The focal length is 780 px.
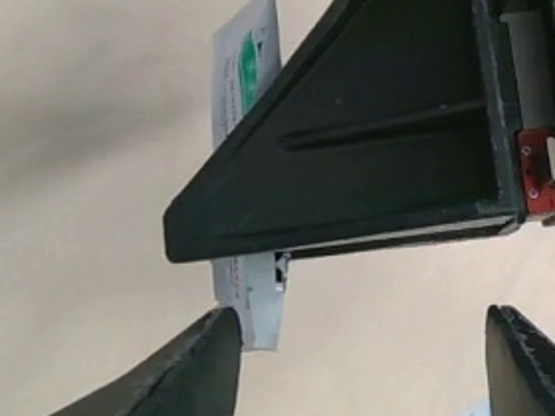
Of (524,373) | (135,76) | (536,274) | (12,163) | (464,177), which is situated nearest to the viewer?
(524,373)

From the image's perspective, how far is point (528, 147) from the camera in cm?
16.0

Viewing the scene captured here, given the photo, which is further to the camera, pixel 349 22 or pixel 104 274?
pixel 104 274

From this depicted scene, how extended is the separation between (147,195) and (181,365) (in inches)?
8.31

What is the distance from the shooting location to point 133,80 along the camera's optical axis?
1.049ft

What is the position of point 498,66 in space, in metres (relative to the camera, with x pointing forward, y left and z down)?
(0.158, -0.046, -0.030)

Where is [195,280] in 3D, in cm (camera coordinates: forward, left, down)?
(33.4, 3.3, 3.0)

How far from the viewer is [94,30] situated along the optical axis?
0.31 m

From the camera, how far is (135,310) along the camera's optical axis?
31.7cm

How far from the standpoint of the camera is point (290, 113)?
17.7 centimetres

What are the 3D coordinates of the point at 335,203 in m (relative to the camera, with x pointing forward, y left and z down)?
(0.173, -0.013, -0.001)

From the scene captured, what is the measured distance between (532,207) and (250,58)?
0.08 metres

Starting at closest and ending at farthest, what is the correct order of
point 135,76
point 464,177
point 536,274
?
point 464,177 < point 135,76 < point 536,274

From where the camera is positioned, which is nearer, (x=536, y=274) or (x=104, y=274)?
(x=104, y=274)

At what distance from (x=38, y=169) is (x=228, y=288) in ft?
0.41

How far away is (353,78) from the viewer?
0.572 ft

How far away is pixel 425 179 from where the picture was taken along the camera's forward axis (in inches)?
6.62

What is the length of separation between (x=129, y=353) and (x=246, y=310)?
5.42 inches

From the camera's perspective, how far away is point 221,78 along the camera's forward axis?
22.1 cm

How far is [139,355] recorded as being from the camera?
0.32 m

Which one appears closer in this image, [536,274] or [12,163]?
[12,163]

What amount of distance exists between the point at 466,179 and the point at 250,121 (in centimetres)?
5.1
